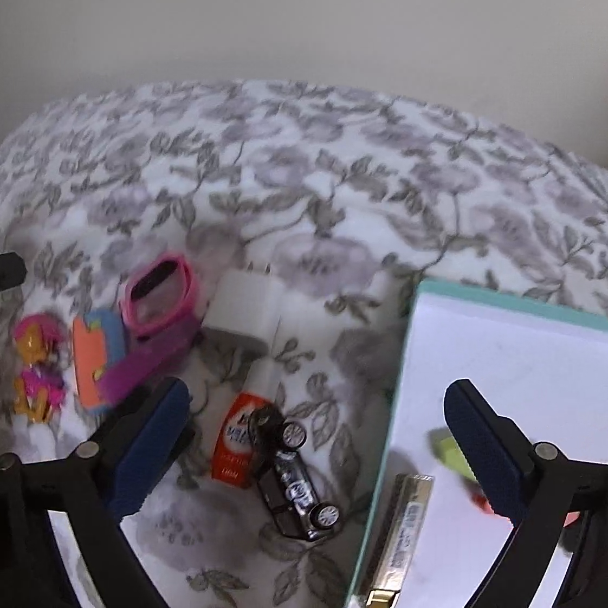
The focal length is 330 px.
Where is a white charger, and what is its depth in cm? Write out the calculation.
Position in the image: (243, 315)
Opposite edges: (233, 346), (255, 270)
Apparent size = √((255 - 233)² + (346 - 270)²) = 79 px
Physical size ≈ 4.9 cm
Distance from the camera = focal length · physical size / apparent size = 330 · 4.9 / 79 = 20.5 cm
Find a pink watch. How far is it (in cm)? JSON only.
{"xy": [161, 293], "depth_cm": 22.7}
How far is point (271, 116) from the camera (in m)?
0.352
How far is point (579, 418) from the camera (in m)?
0.163
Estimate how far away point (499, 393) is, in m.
0.180
